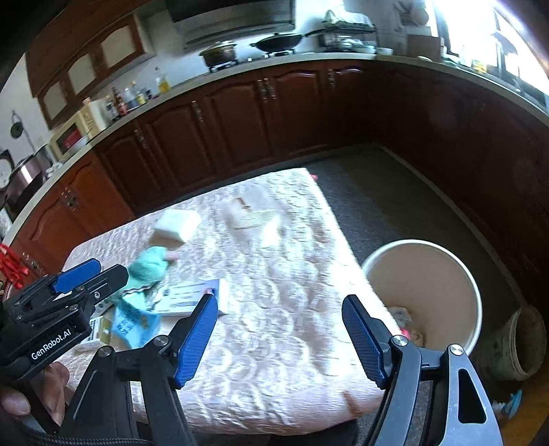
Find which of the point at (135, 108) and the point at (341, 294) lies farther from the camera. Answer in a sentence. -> Of the pair the point at (135, 108) and the point at (341, 294), the one farther out is the point at (135, 108).
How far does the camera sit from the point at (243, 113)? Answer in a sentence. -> The distance from the camera to the point at (243, 113) is 1.11 meters.
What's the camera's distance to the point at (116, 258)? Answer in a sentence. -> From the viewpoint of this photo, the point at (116, 258) is 0.40 meters away.
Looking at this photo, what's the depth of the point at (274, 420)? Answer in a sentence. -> The depth of the point at (274, 420) is 0.14 meters.
